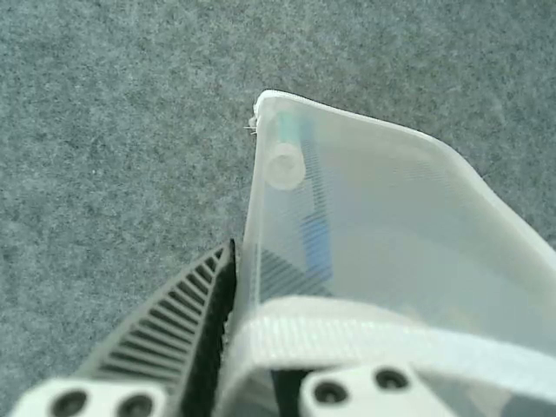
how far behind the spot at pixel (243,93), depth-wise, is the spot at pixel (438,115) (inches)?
2.0 inches
